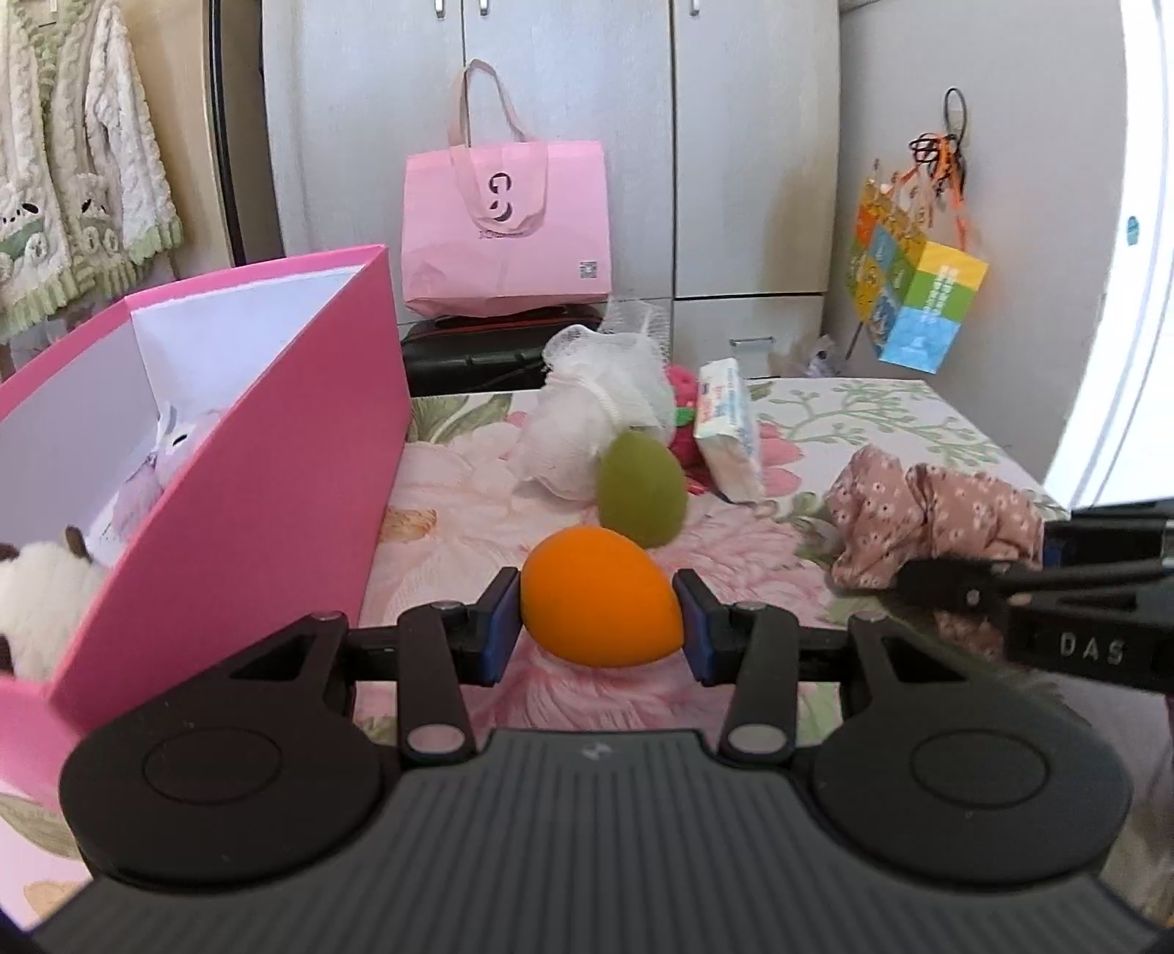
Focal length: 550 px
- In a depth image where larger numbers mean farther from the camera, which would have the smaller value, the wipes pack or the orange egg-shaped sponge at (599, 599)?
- the orange egg-shaped sponge
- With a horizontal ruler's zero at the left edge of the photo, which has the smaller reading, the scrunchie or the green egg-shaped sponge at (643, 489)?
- the green egg-shaped sponge
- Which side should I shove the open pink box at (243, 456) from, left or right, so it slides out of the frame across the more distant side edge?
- left
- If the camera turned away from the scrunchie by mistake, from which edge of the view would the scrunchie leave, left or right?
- right
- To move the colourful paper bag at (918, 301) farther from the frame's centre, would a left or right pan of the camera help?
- left
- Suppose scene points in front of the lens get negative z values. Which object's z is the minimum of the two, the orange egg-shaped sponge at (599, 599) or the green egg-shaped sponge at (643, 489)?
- the green egg-shaped sponge
